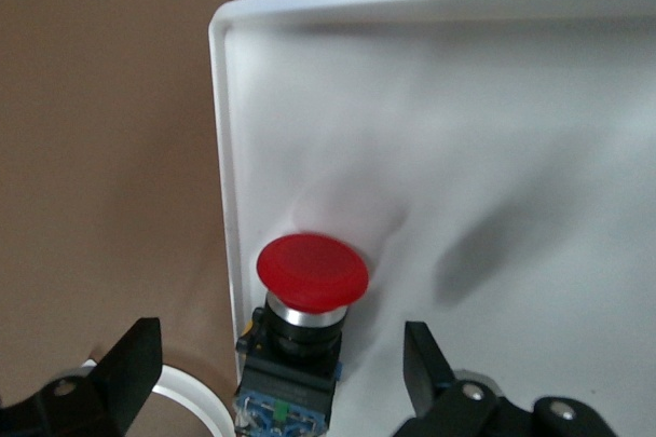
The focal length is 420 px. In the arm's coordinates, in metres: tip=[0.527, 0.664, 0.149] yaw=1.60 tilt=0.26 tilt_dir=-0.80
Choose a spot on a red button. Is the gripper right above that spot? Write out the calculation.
Red button: at (312, 272)
Where the gripper would land: (285, 331)
Offset right in the image ≈ 0.012 m
Offset up in the image ≈ 0.029 m
Image right, in the arm's axes = (cos(yaw), sin(yaw)) = (cos(1.60), sin(1.60)) = (-0.029, 1.000)
Image up, in the arm's axes = (-sin(yaw), cos(yaw)) = (-1.000, -0.029)
Move = offset right × image right + offset up × image up = 0.012 × (-0.029, 1.000) + 0.029 × (-1.000, -0.029) = (-0.029, 0.011) m
New position = tip + move = (0.527, 0.664) + (-0.029, 0.011) = (0.498, 0.675) m
Distance to move = √((-0.029)² + 0.011²) = 0.031 m
Lined up (within 0.02 m)? 0.031 ≥ 0.02, so no
